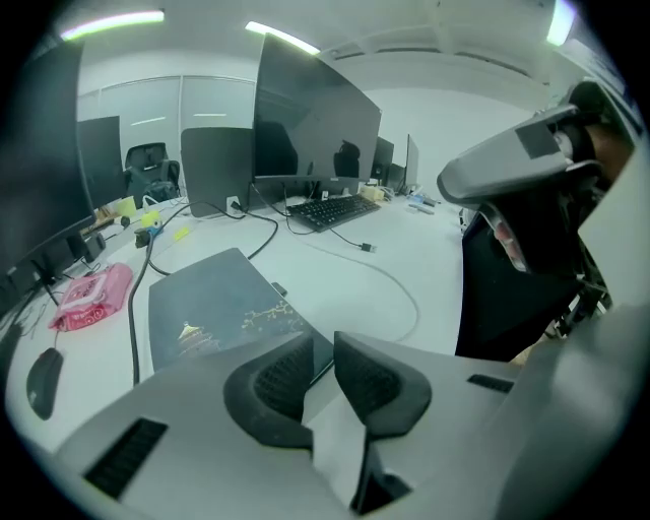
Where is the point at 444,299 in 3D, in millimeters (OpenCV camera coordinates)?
(188, 68, 203)

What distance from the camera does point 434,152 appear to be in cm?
192.0

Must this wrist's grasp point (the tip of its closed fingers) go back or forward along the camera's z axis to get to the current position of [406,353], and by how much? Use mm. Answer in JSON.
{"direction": "back", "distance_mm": 42}

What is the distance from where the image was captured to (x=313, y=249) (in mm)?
300

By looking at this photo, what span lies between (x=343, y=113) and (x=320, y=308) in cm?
59.8

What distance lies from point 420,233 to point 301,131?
1.540ft

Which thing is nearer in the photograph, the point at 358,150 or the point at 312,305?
the point at 312,305

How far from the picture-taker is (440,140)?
178.8 cm

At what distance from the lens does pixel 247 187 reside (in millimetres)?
423

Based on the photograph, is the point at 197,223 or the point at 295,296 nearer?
the point at 295,296

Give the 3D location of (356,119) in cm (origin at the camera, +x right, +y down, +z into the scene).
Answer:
(12.3, -52.3, 46.8)

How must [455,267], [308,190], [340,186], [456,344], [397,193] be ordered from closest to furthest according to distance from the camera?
[456,344] → [455,267] → [308,190] → [340,186] → [397,193]

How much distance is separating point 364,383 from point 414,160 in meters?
1.63

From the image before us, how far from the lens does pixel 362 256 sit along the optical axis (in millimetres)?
293

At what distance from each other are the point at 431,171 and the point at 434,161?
0.537 ft

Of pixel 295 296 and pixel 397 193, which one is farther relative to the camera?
pixel 397 193

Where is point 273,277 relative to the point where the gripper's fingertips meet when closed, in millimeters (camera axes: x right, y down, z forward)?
(-83, -22, 111)

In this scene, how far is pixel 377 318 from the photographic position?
17.4 centimetres

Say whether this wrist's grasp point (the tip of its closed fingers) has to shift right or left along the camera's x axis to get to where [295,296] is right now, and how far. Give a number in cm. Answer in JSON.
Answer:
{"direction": "left", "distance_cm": 4.6}

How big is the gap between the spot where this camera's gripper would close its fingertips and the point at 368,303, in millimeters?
99

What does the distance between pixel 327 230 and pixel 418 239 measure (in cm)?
26.6

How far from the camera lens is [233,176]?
0.38 m

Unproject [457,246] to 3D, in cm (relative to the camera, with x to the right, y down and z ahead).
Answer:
(42.1, -3.2, 40.1)

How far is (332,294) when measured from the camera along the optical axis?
0.20m

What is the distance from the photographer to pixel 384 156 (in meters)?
1.23

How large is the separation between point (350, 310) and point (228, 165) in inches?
18.56

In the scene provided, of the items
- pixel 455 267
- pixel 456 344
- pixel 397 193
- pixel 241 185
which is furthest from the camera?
pixel 397 193
